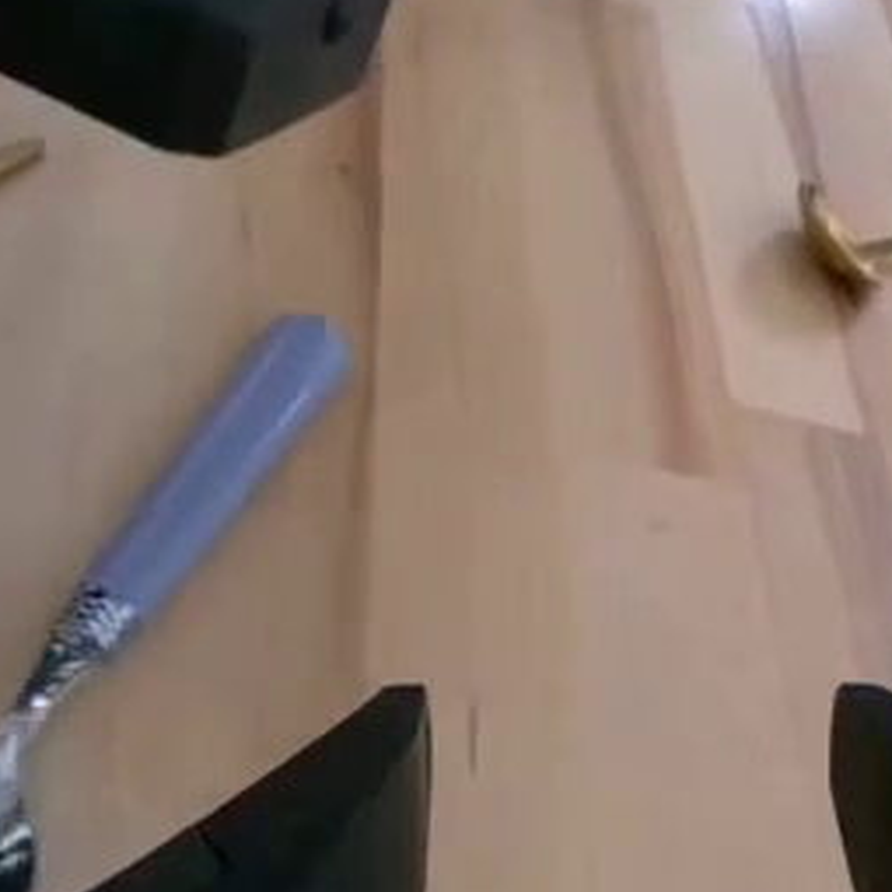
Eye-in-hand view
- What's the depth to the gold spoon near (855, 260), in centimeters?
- 32.8 centimeters
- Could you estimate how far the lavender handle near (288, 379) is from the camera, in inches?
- 9.1 inches
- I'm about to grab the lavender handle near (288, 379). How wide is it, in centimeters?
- 1.6 centimeters
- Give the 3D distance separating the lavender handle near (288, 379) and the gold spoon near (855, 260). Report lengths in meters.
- 0.179 meters
